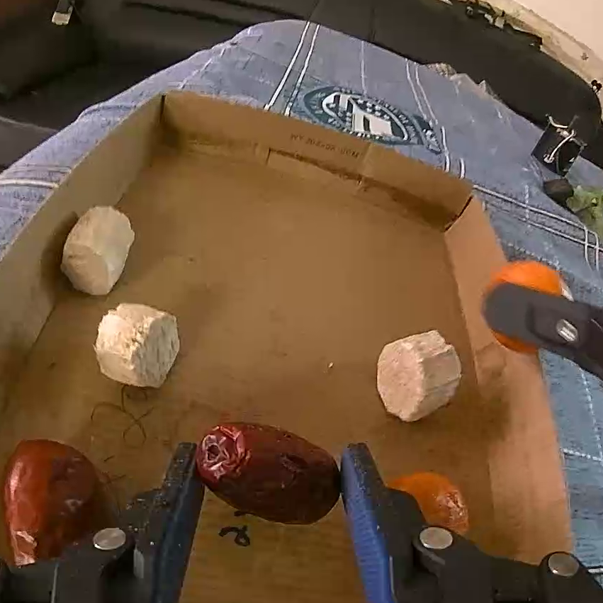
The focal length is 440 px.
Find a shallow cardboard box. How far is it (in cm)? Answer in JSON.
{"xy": [296, 246], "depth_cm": 21.0}
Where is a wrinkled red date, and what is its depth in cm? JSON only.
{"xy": [265, 470], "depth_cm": 10.2}
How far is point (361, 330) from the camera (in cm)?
18.9
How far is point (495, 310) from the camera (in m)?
0.14
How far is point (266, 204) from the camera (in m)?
0.23
